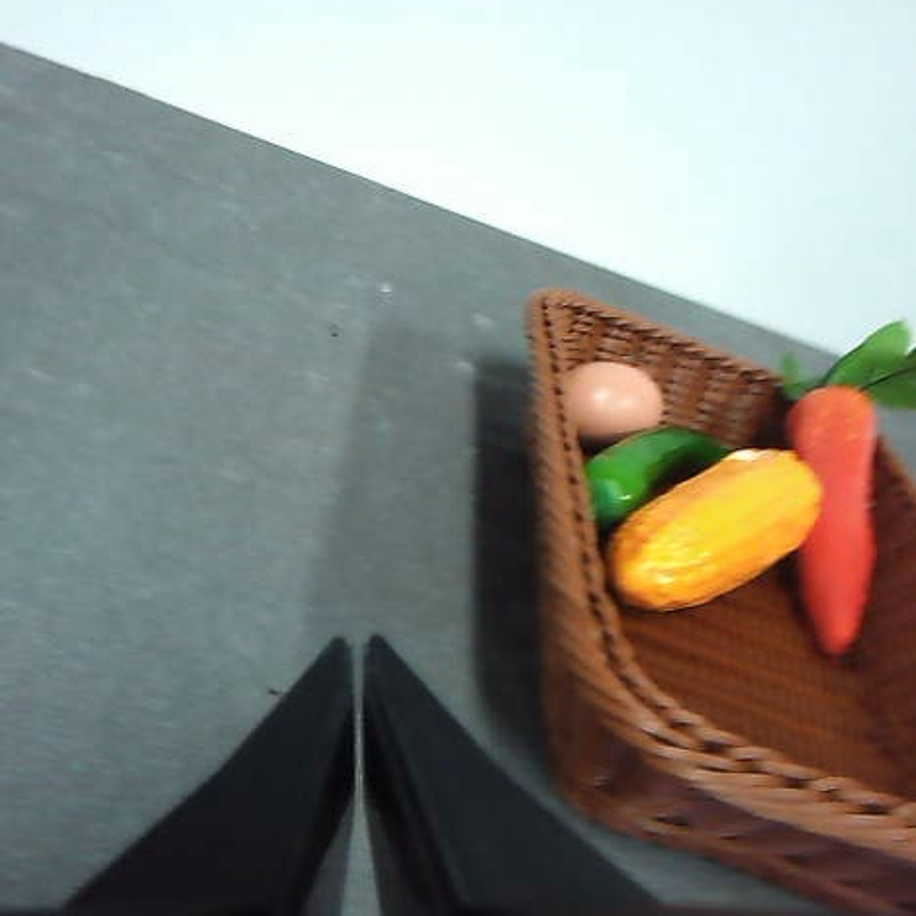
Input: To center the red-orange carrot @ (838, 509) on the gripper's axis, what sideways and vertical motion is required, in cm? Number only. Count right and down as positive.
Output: [+21.5, +9.6]
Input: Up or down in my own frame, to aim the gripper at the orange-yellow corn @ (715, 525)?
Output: down
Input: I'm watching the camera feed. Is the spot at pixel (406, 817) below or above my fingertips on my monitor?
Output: below
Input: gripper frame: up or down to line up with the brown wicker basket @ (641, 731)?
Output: down
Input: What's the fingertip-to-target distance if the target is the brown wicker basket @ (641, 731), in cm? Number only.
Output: 13.0
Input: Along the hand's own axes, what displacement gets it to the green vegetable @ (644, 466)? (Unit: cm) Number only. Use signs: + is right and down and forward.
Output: [+12.5, +7.5, +26.1]
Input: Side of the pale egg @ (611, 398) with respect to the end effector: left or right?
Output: right
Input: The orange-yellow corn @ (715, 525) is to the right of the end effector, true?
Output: yes
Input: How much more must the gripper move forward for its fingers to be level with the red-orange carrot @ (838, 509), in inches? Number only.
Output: 10.3
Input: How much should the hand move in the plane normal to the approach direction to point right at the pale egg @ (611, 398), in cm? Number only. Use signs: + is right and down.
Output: [+12.1, +5.7]
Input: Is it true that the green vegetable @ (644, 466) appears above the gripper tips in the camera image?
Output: yes
